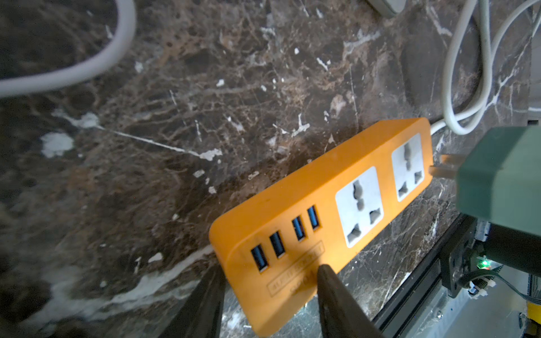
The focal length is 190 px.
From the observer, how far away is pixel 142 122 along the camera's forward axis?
8.2 centimetres

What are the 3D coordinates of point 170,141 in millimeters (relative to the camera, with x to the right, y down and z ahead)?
(-45, -12, 88)

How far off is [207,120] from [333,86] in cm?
8.8

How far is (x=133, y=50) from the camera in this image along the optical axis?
0.257 ft

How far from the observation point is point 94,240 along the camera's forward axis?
0.078m

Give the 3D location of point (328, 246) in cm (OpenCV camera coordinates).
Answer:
(3.1, 3.7, 9.8)

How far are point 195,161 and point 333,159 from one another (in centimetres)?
7.8

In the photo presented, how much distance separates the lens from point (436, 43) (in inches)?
7.24

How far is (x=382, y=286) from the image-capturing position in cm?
18.3

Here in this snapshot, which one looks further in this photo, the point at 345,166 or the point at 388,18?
the point at 388,18

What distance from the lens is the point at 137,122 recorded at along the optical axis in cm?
8.1

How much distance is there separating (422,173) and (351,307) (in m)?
0.114

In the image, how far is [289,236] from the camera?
0.086m

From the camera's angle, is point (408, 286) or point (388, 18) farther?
point (408, 286)

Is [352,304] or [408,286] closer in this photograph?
[352,304]

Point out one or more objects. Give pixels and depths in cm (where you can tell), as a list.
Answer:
- green charger [503, 173]
- orange power strip [322, 205]: 9.4 cm

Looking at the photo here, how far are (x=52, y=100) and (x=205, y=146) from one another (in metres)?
0.055

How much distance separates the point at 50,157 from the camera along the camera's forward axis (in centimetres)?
7.0
